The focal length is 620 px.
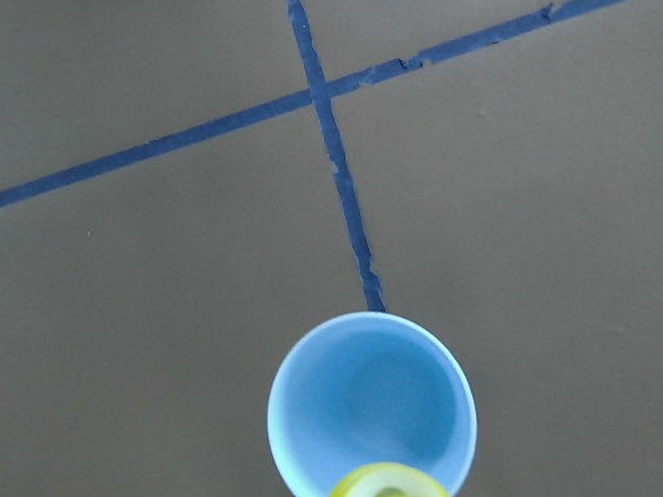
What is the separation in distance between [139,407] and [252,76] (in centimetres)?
19.3

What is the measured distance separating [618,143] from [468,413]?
157 mm

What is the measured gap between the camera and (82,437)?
1.108ft

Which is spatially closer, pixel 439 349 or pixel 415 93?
pixel 439 349

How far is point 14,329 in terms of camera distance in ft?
1.17

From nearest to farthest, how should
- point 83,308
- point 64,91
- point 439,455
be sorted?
point 439,455 → point 83,308 → point 64,91

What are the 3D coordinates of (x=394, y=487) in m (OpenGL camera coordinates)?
(0.016, -0.061, -0.160)

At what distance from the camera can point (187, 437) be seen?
0.33 m

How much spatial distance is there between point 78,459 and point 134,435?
0.112 feet

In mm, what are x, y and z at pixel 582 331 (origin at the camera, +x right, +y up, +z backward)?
(120, -40, -295)

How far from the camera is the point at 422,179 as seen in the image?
32.2 cm

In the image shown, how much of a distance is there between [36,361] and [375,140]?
22.5cm

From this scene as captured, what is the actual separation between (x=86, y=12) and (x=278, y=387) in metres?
0.28

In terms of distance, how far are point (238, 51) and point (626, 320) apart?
9.95 inches

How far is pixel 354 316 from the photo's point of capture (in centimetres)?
24.1

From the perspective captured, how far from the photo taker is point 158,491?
32.5 centimetres

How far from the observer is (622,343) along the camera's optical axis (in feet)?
0.95

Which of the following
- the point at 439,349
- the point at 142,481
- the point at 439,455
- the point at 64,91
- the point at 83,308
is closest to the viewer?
the point at 439,349

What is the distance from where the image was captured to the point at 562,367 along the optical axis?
0.29 m

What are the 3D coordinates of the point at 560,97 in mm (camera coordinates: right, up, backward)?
(118, 78, -313)

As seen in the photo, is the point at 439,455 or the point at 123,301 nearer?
the point at 439,455

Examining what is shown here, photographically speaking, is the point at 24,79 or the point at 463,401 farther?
the point at 24,79

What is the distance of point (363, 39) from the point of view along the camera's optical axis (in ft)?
1.12
